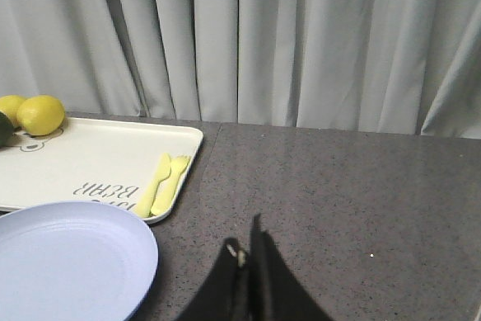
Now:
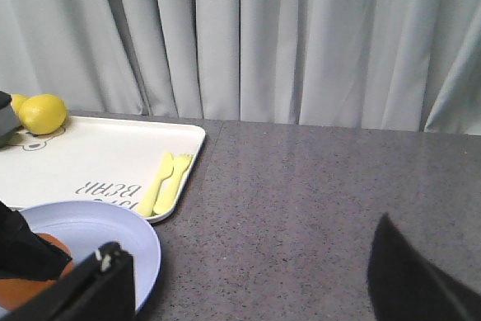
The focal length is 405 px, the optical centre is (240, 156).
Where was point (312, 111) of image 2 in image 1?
[309, 114]
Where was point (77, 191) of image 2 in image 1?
[74, 192]
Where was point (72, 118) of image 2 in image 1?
[69, 119]
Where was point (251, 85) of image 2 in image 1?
[249, 87]
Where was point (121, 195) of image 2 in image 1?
[118, 196]
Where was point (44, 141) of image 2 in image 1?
[42, 142]
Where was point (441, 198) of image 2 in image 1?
[436, 200]
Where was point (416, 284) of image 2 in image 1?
on the gripper
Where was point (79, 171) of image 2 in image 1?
[77, 172]
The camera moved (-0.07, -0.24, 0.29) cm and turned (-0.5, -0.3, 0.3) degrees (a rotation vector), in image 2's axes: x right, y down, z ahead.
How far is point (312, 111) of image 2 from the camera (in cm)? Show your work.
Match in image 1: (309, 114)
Lens distortion: small
With the camera's turn undone = (309, 114) rotated by (0.5, 0.3, -0.3) degrees = (311, 110)
Parallax in x = 311 - 312 = -1 px, too small to triangulate
Depth ≈ 74.4 cm
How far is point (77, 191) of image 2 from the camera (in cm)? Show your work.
Match in image 1: (74, 192)
Lens distortion: small
With the camera's turn undone = (74, 192) rotated by (0.5, 0.3, -0.3) degrees = (77, 189)
Parallax in y = 189 - 191 = -2 px, too small to triangulate
Depth ≈ 55.7 cm
